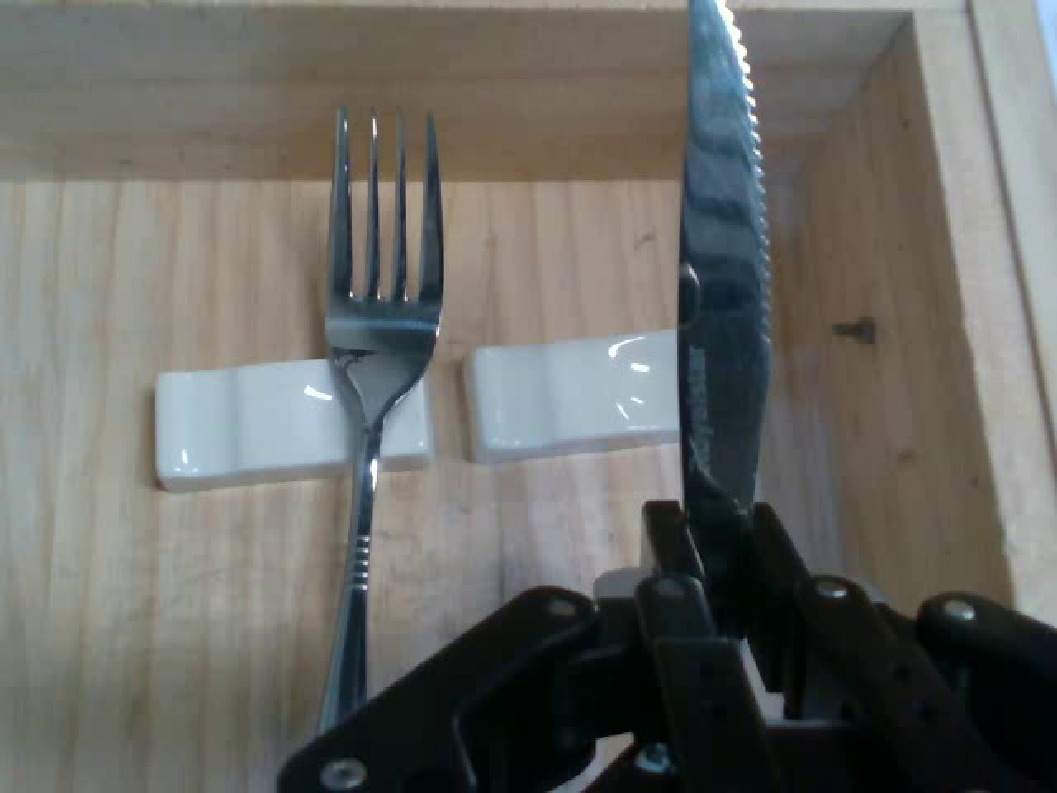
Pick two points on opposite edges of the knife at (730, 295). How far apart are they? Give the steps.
True size ~ 1.4 cm
Opposite edges: (679, 295), (768, 295)
Size in pixels = 768 - 679 = 89 px
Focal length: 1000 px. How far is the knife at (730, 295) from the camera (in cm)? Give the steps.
Distance from the camera = focal length * true size / size in pixels = 1000 * 1.4 / 89 = 15.7 cm
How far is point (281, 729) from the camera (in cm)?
27.3
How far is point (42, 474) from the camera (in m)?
0.28
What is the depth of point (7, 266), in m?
0.30
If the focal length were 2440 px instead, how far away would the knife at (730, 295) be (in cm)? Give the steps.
Distance from the camera = focal length * true size / size in pixels = 2440 * 1.4 / 89 = 38.4 cm
